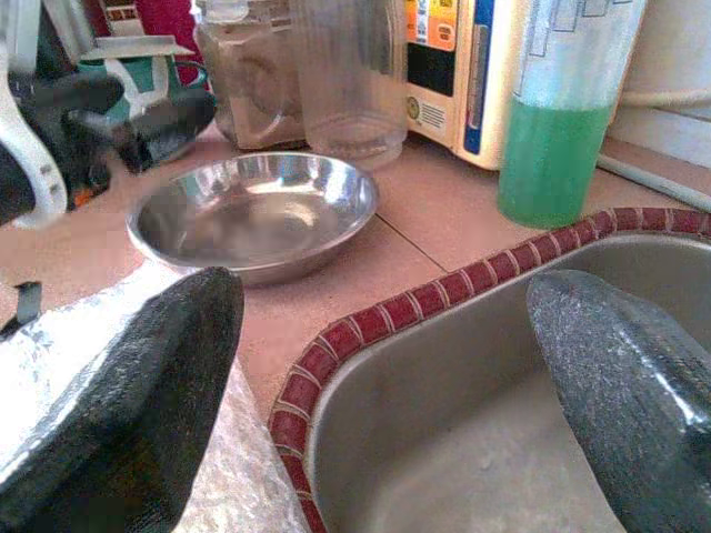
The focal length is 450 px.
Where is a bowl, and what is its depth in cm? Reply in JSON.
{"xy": [256, 211], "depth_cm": 35.3}
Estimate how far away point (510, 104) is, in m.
0.30
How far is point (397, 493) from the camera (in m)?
0.31
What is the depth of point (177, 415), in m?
0.07
